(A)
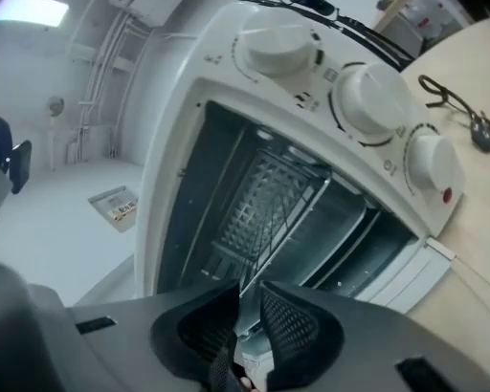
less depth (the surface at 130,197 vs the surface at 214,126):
The surface at 214,126.
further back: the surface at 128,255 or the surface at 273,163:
The surface at 128,255.
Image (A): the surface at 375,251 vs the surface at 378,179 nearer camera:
The surface at 378,179.
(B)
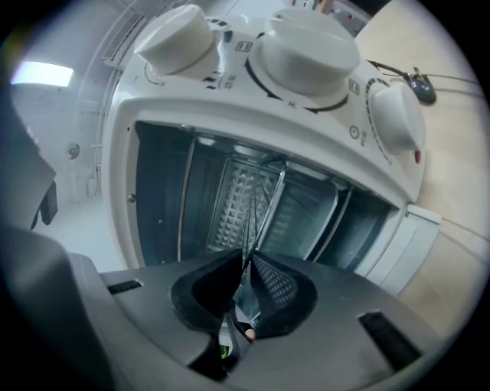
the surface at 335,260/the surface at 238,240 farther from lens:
The surface at 238,240.
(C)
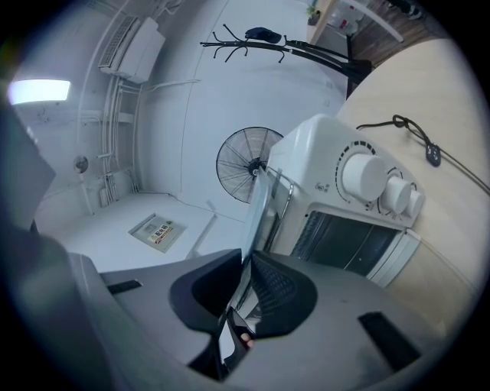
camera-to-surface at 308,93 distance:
102.1 cm.
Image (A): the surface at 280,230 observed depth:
34.8 cm.
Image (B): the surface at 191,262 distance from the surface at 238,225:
26.4 cm.
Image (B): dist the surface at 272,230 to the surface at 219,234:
15.9 cm.
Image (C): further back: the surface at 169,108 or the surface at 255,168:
The surface at 169,108.
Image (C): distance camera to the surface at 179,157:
150.8 cm.
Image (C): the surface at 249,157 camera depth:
104.0 cm.
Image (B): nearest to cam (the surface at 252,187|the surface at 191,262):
The surface at 191,262.
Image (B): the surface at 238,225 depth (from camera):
32.7 cm.
